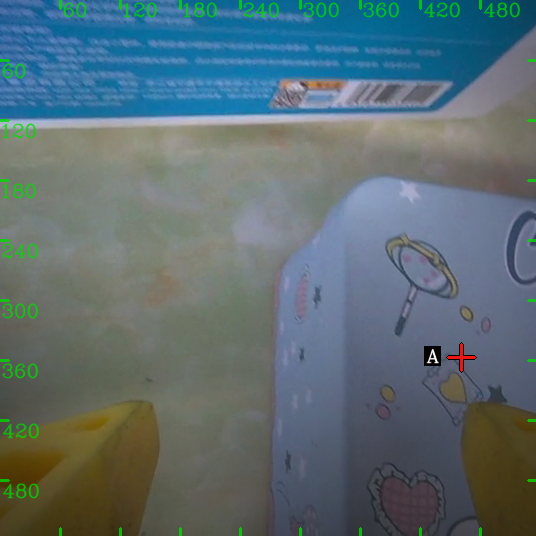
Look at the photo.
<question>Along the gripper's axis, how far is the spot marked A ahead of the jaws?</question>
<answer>2.2 cm</answer>
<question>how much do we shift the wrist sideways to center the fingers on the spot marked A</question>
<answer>right: 3.8 cm</answer>
